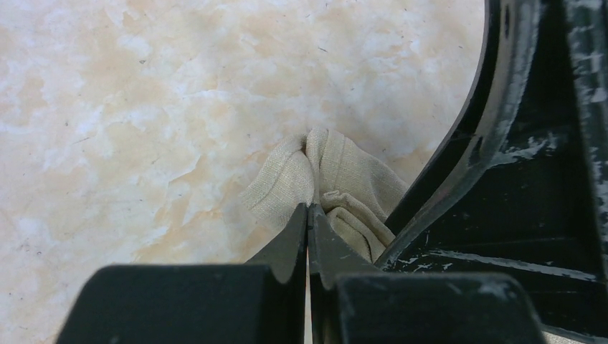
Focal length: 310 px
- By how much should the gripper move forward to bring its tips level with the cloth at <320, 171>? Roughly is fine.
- 0.03m
